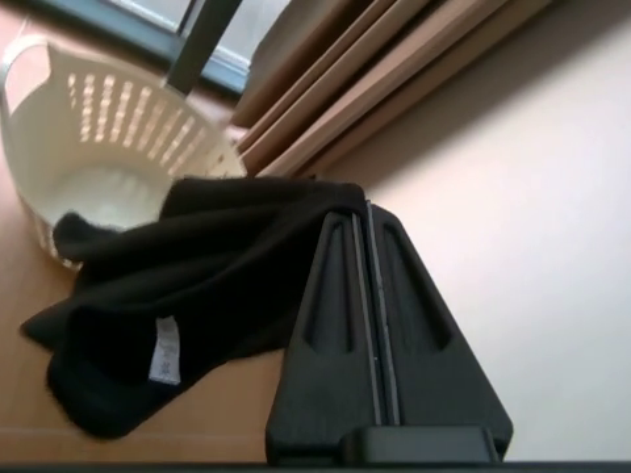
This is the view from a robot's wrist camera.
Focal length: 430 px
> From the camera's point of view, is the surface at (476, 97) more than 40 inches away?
no
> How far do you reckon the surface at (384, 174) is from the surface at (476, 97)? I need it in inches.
11.0 inches
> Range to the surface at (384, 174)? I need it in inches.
40.7 inches
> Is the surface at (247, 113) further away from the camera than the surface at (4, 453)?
yes
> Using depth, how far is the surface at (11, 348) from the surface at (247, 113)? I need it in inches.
30.7 inches
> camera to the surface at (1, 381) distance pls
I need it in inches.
32.9 inches
